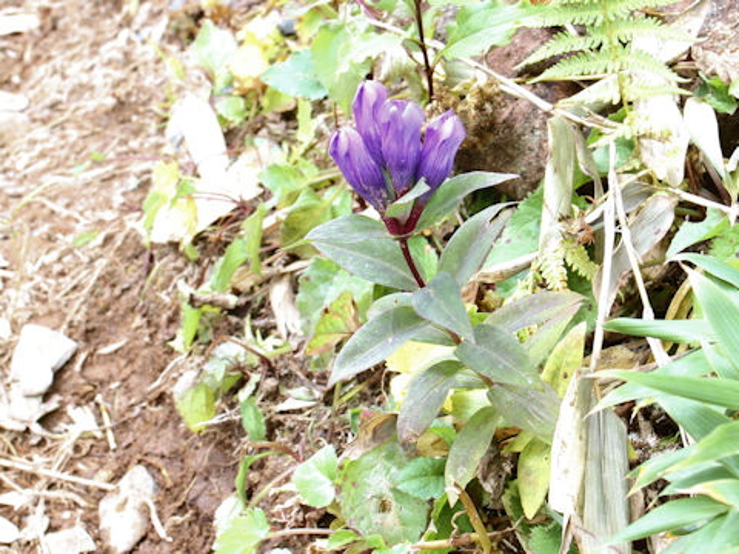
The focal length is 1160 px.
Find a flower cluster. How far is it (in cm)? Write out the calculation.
Location: (394, 150)
Opposite edges: (354, 116), (438, 186)
Size in the image = sqrt((438 - 354)**2 + (186 - 116)**2) = 109 px
Physical size ~ 5.0 cm
Distance from the camera = focal length * physical size / size in the image = 1160 * 5.0 / 109 = 53.2 cm
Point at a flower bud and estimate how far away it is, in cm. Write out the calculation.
Location: (401, 142)
Opposite edges: (401, 100), (402, 194)
Size in the image = sqrt((402 - 401)**2 + (194 - 100)**2) = 94 px
Physical size ~ 4.3 cm
Distance from the camera = focal length * physical size / size in the image = 1160 * 4.3 / 94 = 53.1 cm
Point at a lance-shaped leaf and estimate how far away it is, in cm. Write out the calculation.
Location: (458, 193)
Opposite edges: (416, 226), (513, 174)
Size in the image = sqrt((513 - 416)**2 + (226 - 174)**2) = 110 px
Physical size ~ 5.2 cm
Distance from the camera = focal length * physical size / size in the image = 1160 * 5.2 / 110 = 54.8 cm
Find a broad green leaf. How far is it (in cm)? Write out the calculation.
Location: (672, 517)
Opposite edges: (610, 539), (719, 502)
Size in the image = sqrt((719 - 610)**2 + (539 - 502)**2) = 115 px
Physical size ~ 4.8 cm
Distance from the camera = focal length * physical size / size in the image = 1160 * 4.8 / 115 = 48.4 cm
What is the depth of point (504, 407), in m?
0.581
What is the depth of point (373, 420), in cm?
65.0
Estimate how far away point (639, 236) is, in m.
0.652
